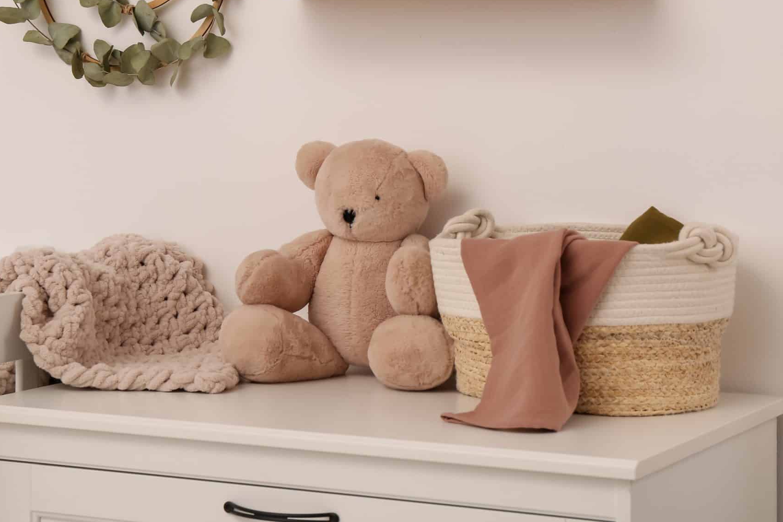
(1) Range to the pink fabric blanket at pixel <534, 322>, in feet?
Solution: 6.4
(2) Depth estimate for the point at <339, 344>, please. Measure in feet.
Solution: 7.4
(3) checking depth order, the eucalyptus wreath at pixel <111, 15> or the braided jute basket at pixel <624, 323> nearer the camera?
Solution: braided jute basket
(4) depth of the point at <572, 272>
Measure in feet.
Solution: 6.6
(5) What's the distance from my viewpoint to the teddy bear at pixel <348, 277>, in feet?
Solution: 7.4
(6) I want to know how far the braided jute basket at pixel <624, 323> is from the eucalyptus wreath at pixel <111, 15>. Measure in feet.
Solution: 2.8
